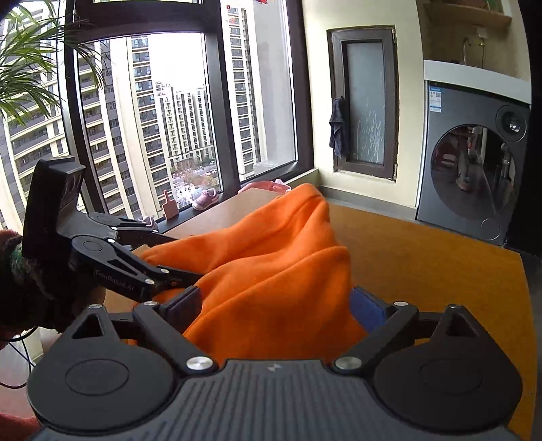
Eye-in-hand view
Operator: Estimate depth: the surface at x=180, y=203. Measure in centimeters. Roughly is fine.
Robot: Roughly 120 centimeters from the viewpoint.
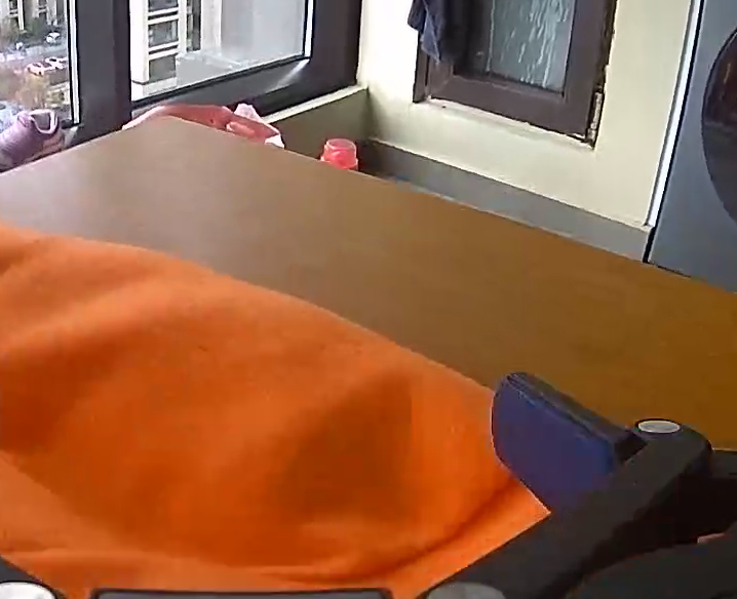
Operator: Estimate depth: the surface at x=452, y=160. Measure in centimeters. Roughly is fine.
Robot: Roughly 181 centimeters from the viewpoint.
